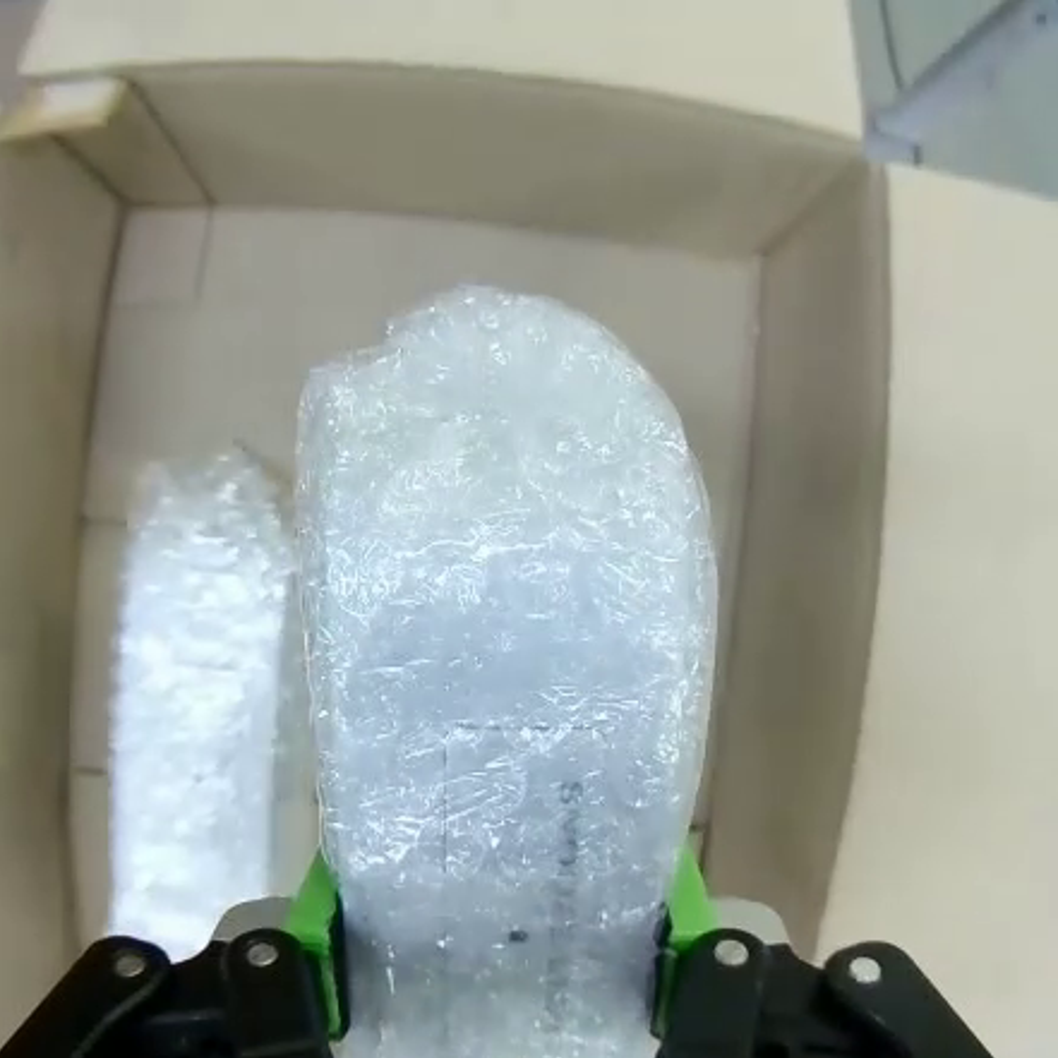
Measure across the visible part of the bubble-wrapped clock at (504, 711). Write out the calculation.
Actual span ≈ 5.1 cm
Edges: (312, 726), (709, 696)
Span in pixels = √((709 - 312)² + (726 - 696)²) = 398 px
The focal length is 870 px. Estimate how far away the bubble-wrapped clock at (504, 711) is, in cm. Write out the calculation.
Depth = focal length · actual span / span in pixels = 870 · 5.1 / 398 = 11.1 cm
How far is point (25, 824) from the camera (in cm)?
27.5
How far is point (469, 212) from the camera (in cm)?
29.2
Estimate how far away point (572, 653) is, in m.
0.103
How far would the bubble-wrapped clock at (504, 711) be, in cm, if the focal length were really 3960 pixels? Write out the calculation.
Depth = focal length · actual span / span in pixels = 3960 · 5.1 / 398 = 50.7 cm
